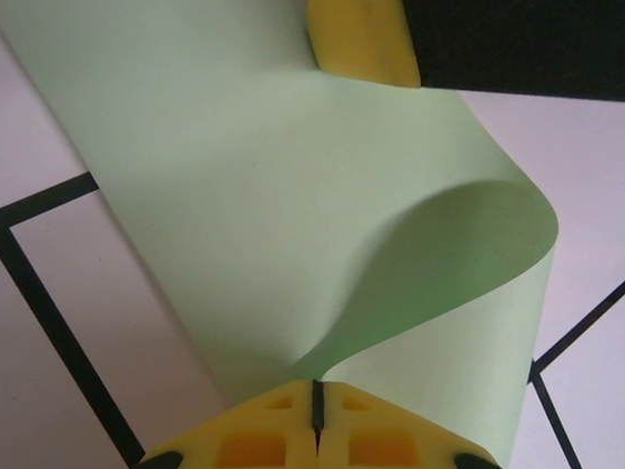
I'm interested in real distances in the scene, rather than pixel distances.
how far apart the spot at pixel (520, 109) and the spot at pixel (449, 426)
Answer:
As the crow flies, the spot at pixel (520, 109) to the spot at pixel (449, 426) is 9.5 centimetres.
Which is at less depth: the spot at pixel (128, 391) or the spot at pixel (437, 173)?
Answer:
Between the spot at pixel (128, 391) and the spot at pixel (437, 173), the lens is nearest to the spot at pixel (128, 391).
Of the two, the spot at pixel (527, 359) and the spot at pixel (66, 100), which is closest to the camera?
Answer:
In this photo, of the spot at pixel (527, 359) and the spot at pixel (66, 100), the one closer to the camera is the spot at pixel (66, 100).
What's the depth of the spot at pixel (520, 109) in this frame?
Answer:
In this image, the depth of the spot at pixel (520, 109) is roughly 13.5 centimetres.
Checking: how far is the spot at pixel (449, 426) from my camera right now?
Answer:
The image puts the spot at pixel (449, 426) at a depth of 11.3 centimetres.
